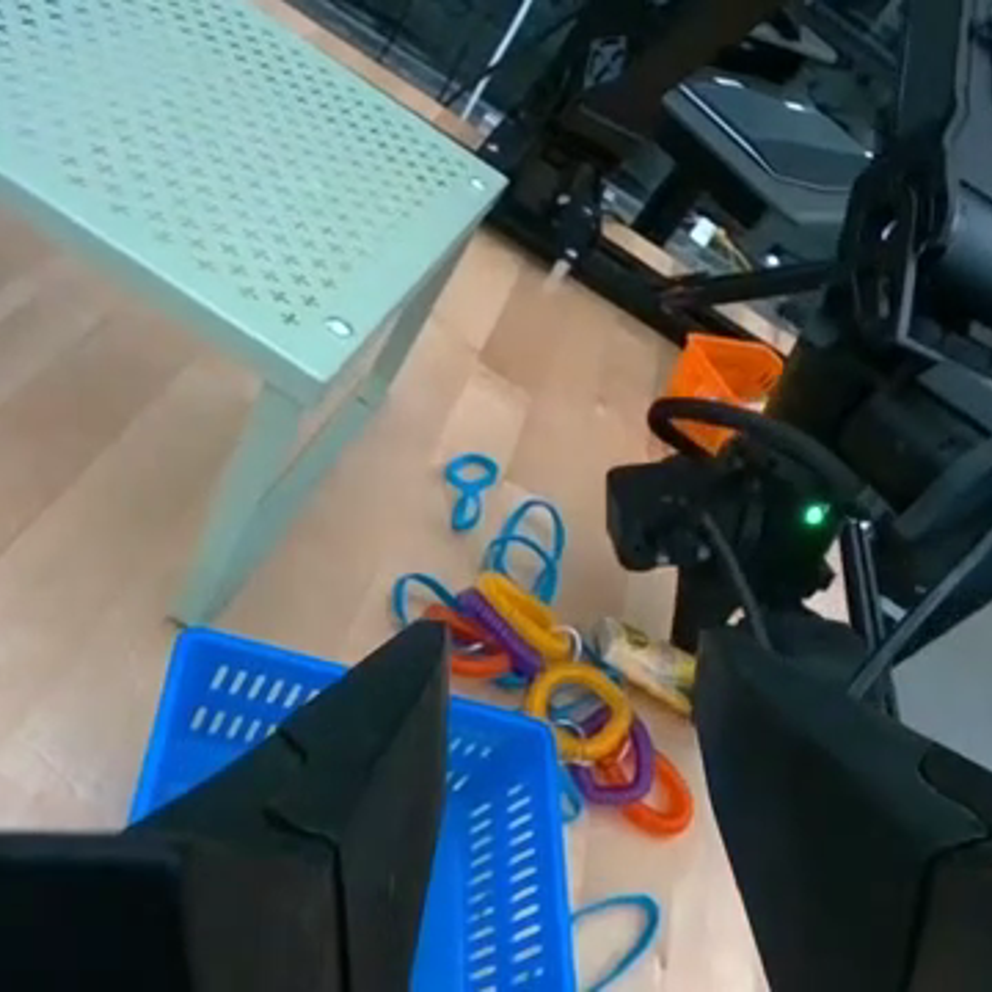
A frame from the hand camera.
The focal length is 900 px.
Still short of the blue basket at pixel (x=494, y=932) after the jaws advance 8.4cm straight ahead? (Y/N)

Y

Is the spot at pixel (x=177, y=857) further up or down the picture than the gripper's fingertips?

down

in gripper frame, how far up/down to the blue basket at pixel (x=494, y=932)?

down by 21.7cm

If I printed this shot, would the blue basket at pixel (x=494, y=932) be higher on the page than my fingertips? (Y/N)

N

